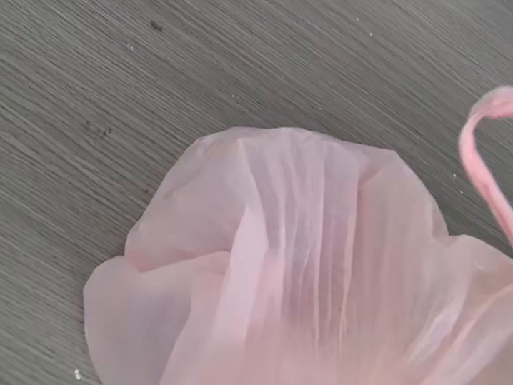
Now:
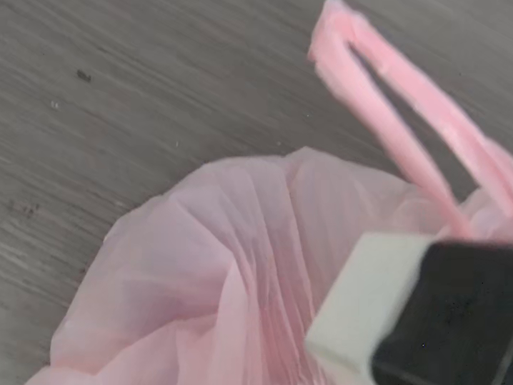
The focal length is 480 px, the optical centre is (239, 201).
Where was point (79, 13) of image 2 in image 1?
out of view
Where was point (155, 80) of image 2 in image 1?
[217, 39]
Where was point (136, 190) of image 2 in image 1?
[196, 129]
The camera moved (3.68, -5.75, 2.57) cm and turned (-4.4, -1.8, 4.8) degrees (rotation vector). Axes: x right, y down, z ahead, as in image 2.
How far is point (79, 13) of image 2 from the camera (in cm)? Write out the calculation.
Same point in image 1: out of view, so can't triangulate
Depth ~ 28.8 cm
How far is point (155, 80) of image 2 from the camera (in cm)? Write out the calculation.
Same point in image 1: (217, 39)
Lens distortion: small, but non-square pixels can throw off triangulation
Depth ~ 29.2 cm
